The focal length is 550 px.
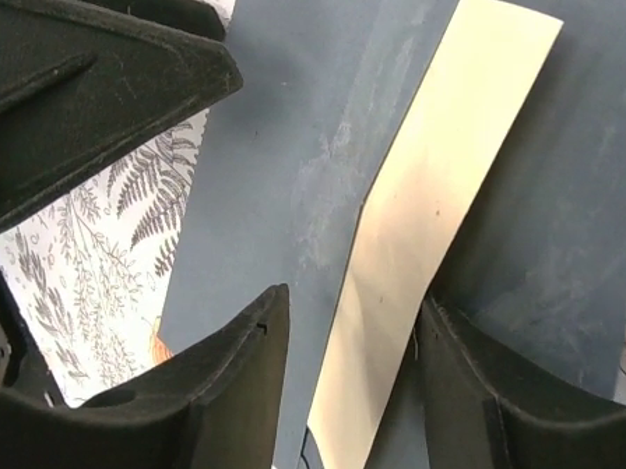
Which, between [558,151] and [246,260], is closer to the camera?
[558,151]

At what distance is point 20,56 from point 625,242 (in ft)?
0.474

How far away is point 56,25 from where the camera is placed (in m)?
0.128

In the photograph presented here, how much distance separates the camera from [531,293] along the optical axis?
0.446ft

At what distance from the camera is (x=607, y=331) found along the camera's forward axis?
125 mm

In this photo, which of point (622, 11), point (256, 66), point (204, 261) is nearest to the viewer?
point (622, 11)

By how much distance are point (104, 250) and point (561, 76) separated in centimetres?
23.1

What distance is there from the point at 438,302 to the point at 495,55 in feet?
0.201

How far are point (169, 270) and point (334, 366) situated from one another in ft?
0.321

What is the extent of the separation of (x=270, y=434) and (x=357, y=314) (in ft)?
0.175

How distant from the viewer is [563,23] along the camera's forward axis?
0.123 m

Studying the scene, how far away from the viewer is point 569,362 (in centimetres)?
13.2

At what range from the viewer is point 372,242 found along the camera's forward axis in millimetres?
163

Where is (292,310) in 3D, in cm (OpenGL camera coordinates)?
(-0.7, -2.7, -19.5)

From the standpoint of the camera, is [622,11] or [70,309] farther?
[70,309]

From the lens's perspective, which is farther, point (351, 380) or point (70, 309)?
point (70, 309)

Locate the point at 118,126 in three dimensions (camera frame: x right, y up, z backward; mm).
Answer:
(-49, 27, -142)

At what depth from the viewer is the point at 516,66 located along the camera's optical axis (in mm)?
123

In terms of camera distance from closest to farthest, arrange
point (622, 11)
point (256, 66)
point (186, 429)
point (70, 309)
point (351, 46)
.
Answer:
1. point (186, 429)
2. point (622, 11)
3. point (351, 46)
4. point (256, 66)
5. point (70, 309)

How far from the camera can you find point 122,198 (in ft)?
0.867

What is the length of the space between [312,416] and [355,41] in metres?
0.126

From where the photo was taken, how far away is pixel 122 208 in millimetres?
265

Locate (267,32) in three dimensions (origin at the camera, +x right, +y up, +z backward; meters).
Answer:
(-0.015, 0.069, -0.188)
